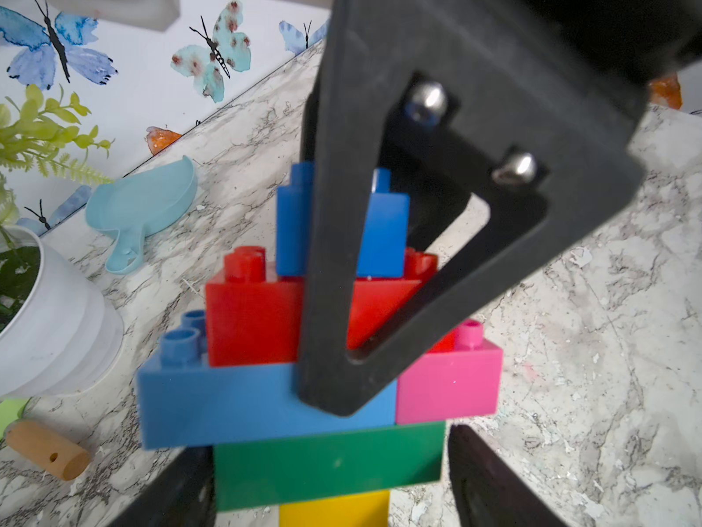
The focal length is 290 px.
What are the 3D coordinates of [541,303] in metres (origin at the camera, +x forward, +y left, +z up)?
(0.307, -0.189, -0.038)

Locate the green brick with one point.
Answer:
(328, 465)

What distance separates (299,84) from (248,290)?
55.6 cm

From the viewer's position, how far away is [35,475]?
0.24 metres

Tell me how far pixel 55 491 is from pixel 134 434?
7.0cm

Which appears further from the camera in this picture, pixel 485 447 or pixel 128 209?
pixel 128 209

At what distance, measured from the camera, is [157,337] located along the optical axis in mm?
301

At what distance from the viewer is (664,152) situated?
1.324 feet

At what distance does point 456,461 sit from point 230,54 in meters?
0.60

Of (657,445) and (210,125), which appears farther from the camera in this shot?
(210,125)

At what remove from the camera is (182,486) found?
2.67 inches

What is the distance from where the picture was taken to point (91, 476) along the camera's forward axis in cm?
24.1

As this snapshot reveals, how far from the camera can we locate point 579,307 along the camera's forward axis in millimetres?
304

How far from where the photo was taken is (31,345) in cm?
20.7

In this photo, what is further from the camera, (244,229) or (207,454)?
(244,229)

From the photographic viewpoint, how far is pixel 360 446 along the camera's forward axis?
3.00 inches

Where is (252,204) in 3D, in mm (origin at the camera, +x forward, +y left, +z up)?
(387, 132, 73)

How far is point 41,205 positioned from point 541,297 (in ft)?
2.10
